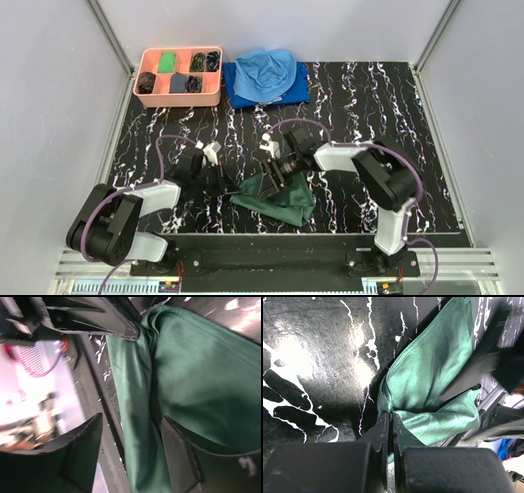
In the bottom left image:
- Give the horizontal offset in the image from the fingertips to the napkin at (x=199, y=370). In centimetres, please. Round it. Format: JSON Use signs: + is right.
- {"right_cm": 5}
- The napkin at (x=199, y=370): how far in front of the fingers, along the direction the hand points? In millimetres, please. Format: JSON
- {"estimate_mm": 13}
